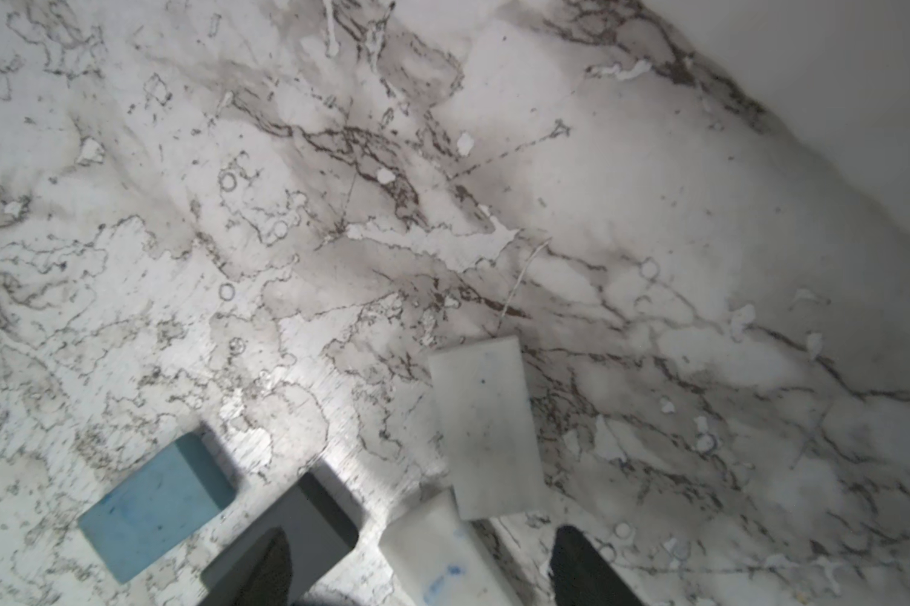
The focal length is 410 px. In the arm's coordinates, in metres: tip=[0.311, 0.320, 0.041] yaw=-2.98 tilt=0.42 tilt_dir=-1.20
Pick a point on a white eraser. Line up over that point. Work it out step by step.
White eraser: at (449, 576)
Going straight down, the gripper lands at: (434, 505)
Gap right in the image ≈ 0.005 m
Gap up in the image ≈ -0.020 m
Image right, in the arm's axes = (cos(yaw), sin(yaw)) = (cos(-2.98), sin(-2.98)) = (-0.987, -0.161)
Image up, in the arm's axes = (-sin(yaw), cos(yaw)) = (0.161, -0.987)
Move = gap right * image right + gap up * image up = 0.005 * (-0.987, -0.161) + (-0.020) * (0.161, -0.987) = (-0.008, 0.019) m
New position = tip + move = (0.311, 0.320) + (-0.008, 0.019) = (0.303, 0.339) m
Distance to move = sqrt((-0.008)^2 + 0.019^2) = 0.021 m
Lined up before the move (within 0.02 m)? 0.021 >= 0.02, so no
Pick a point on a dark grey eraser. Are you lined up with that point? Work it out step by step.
Dark grey eraser: at (298, 525)
Going straight down, the gripper lands at: (434, 505)
Gap right in the image ≈ -0.041 m
Gap up in the image ≈ -0.008 m
Image right, in the arm's axes = (cos(yaw), sin(yaw)) = (cos(-2.98), sin(-2.98)) = (-0.987, -0.161)
Image up, in the arm's axes = (-sin(yaw), cos(yaw)) = (0.161, -0.987)
Move = gap right * image right + gap up * image up = -0.041 * (-0.987, -0.161) + (-0.008) * (0.161, -0.987) = (0.039, 0.014) m
New position = tip + move = (0.311, 0.320) + (0.039, 0.014) = (0.350, 0.334) m
Distance to move = sqrt(0.039^2 + 0.014^2) = 0.041 m
Lined up (within 0.02 m)? 0.041 >= 0.02, so no
